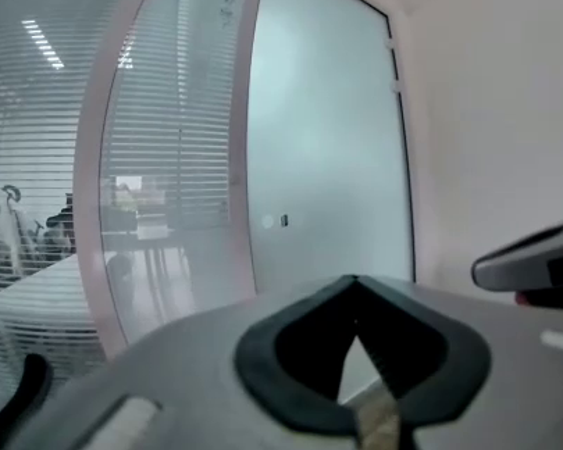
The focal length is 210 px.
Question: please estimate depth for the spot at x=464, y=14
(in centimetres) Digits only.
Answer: 48.2

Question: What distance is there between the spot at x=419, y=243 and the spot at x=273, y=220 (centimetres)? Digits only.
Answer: 80.1

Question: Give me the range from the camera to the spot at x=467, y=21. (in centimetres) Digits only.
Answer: 49.0

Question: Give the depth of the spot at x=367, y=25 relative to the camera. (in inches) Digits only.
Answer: 29.6

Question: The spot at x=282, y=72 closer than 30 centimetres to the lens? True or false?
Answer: false

